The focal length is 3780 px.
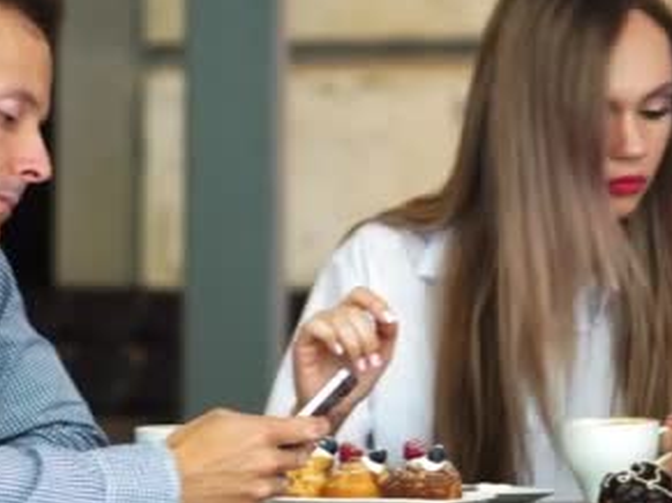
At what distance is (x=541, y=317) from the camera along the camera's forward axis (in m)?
4.92

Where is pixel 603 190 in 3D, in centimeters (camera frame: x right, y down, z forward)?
(35, -8, 493)

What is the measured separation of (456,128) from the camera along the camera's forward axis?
795cm

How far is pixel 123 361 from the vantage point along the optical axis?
25.5ft

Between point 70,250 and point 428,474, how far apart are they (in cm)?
424

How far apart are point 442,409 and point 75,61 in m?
3.25

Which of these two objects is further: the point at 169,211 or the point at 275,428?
the point at 169,211

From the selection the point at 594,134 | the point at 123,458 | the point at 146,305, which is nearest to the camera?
the point at 123,458

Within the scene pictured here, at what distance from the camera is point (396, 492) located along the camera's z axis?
3.92 m

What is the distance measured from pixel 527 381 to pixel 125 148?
3.29 meters

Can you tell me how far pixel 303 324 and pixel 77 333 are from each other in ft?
11.2

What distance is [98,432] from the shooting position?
14.8 ft

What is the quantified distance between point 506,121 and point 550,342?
0.30 m

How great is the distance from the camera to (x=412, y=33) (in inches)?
313

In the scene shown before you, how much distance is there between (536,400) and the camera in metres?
4.92

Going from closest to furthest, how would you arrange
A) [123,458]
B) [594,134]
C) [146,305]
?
[123,458]
[594,134]
[146,305]

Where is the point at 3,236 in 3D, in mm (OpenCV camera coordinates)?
(-753, -34, 8578)

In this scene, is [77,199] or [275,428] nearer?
[275,428]

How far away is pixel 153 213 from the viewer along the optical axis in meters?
8.08

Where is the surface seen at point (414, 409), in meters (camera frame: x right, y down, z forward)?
(0.10, 0.21, 5.00)

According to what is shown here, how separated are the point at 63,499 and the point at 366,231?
1563 millimetres

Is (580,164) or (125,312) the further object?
(125,312)

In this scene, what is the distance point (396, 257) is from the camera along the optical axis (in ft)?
16.6
